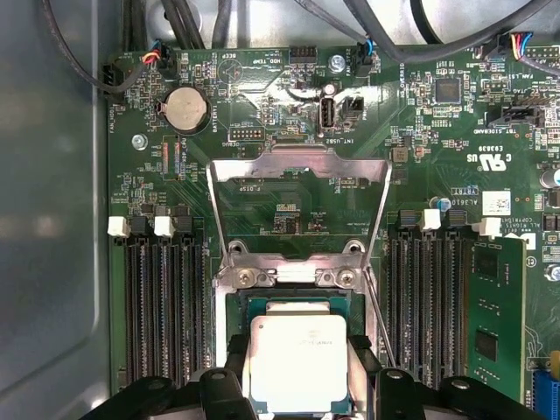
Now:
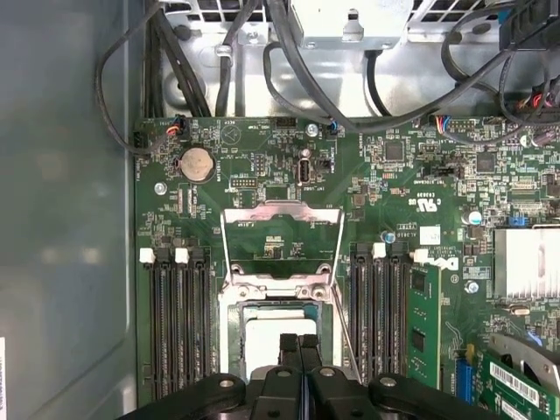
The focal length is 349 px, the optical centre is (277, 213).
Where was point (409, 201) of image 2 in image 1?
[468, 157]
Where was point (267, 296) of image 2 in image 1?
[277, 282]
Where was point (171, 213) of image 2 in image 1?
[153, 175]
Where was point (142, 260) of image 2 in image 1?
[111, 232]
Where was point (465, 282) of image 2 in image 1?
[546, 266]
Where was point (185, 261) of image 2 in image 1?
[168, 233]
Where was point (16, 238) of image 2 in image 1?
out of view
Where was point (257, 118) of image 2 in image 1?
[265, 49]
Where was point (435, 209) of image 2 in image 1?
[503, 168]
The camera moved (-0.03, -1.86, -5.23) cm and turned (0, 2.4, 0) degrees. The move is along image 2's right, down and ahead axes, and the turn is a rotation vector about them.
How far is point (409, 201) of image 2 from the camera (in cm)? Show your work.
Match in image 1: (468, 157)
Lens distortion: small
Corrected for the turn = (468, 157) rotated by (0, -2.4, 0) degrees = (449, 158)
Parallax in y = 158 − 201 = -43 px
Pixels from centre = 158 − 213 = -55 px
Depth = (focal length × move down − pixels from centre × move ahead) / parallax = (349 × (-1.86) − (-55) × (-5.23)) / (-43) = (-649.14 − 287.65) / (-43) = -936.79 / (-43) = 21.8 cm
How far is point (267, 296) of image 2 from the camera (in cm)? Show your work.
Match in image 1: (277, 282)
Lens distortion: small
Corrected for the turn = (277, 282) rotated by (0, -2.4, 0) degrees = (262, 282)
Parallax in y = 282 − 296 = -14 px
Pixels from centre = 282 − 213 = 69 px
Depth = (focal length × move down − pixels from centre × move ahead) / parallax = (349 × (-1.86) − 69 × (-5.23)) / (-14) = (-649.14 − (-360.87)) / (-14) = -288.27 / (-14) = 20.6 cm
